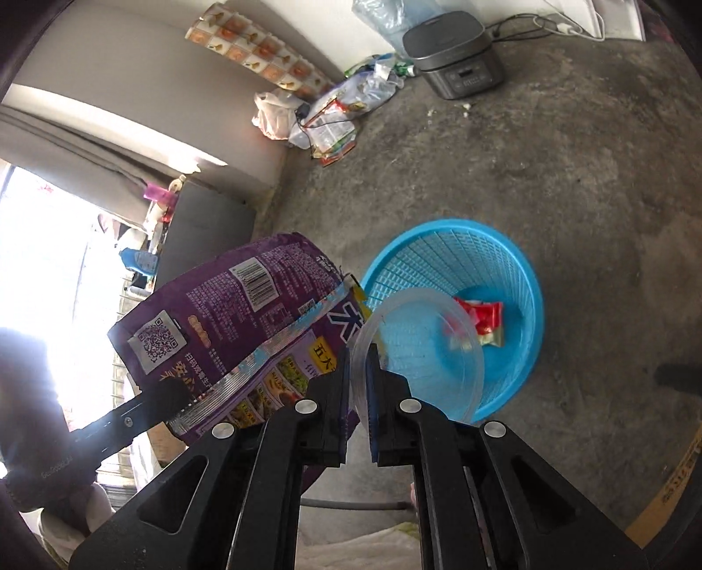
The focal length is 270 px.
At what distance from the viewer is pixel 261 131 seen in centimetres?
101.7

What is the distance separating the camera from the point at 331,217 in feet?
2.598

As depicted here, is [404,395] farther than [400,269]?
No

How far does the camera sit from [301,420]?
0.224ft

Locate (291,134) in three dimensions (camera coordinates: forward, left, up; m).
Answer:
(0.962, 0.285, 0.643)

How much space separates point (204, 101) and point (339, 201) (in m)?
0.797

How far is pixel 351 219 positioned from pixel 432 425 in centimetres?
70.5

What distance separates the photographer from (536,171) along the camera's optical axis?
1.378 ft

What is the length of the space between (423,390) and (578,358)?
1.183ft

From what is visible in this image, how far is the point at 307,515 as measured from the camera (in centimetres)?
55.8

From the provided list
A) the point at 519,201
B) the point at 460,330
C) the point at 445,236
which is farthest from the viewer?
the point at 519,201

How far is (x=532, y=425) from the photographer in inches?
13.22

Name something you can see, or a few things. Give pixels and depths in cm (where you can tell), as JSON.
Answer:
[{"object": "red wrapper", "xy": [480, 319]}, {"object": "grey cabinet", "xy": [202, 228], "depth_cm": 95.6}, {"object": "snack bag", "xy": [228, 324], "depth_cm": 13.5}, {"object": "clear plastic bowl", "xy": [420, 346]}]

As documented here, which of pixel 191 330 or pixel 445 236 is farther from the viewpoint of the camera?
pixel 445 236

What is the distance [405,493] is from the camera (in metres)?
0.438

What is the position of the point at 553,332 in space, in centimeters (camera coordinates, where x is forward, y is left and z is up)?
(35.7, -31.8, -7.2)

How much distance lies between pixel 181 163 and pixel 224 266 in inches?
47.45

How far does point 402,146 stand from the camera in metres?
0.673
